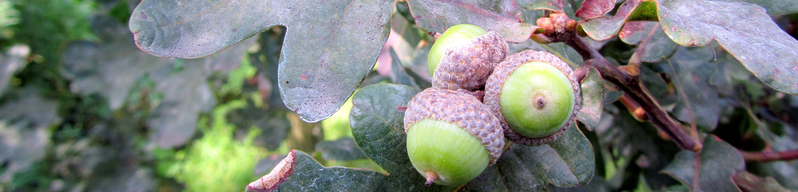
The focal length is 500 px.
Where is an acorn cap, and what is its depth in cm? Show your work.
Pixel: (503, 76)
Opposite edges: (502, 61), (562, 133)
Span in the image = sqrt((562 - 502)^2 + (133 - 61)^2) = 94 px
Real span: about 1.7 cm
Depth = focal length * real span / span in the image = 500 * 1.7 / 94 = 9.0 cm
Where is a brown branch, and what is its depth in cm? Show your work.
Pixel: (627, 86)
Opposite edges: (550, 16), (699, 150)
Span in the image = sqrt((699 - 550)^2 + (150 - 16)^2) = 200 px
Real span: about 4.7 cm
Depth = focal length * real span / span in the image = 500 * 4.7 / 200 = 11.8 cm
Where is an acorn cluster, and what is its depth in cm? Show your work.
Pixel: (485, 104)
Opposite edges: (407, 144), (565, 64)
Span in the image = sqrt((565 - 407)^2 + (144 - 64)^2) = 177 px
Real span: about 3.2 cm
Depth = focal length * real span / span in the image = 500 * 3.2 / 177 = 9.0 cm
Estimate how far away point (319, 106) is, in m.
0.09
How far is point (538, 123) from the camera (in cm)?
8.8
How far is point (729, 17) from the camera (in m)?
0.10
